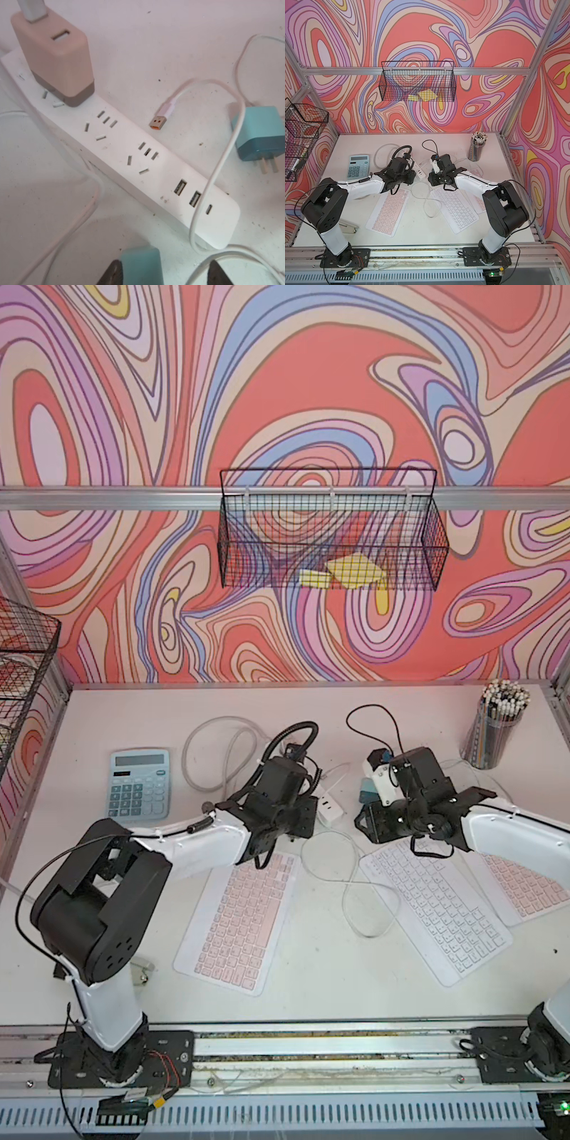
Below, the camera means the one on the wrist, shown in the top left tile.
How far is the white power strip at [125, 150] from my fingertips? No need to be exact.
Around 8 centimeters.
What's the lateral misalignment of the pink charger at [53, 55] relative to the jaws? No need to be exact.
7 centimeters to the left.
How much do I need to move up or down, in my own frame, to center the gripper on the pink charger at [53, 55]? No need to be exact.
9 centimeters up.
How far must the jaws travel forward to reach the level of the pink charger at [53, 55]? No need to be exact.
Around 6 centimeters.
